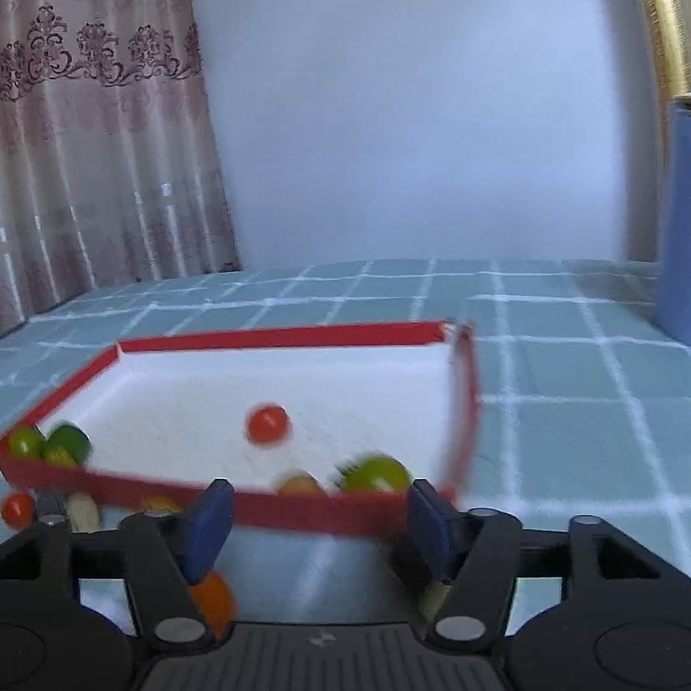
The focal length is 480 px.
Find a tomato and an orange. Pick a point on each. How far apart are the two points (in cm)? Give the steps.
Tomato: at (267, 424), depth ~ 29.9 cm
Orange: at (212, 598), depth ~ 16.9 cm
Offset in the image plane ~ 5.7 cm
Depth offset = 29.9 - 16.9 = 13.0 cm
Total distance = sqrt(offset in the image plane**2 + depth offset**2) = sqrt(5.7**2 + 13.0**2) = 14.2 cm
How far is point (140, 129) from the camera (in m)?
1.164
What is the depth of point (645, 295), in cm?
44.7
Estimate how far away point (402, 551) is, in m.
0.181
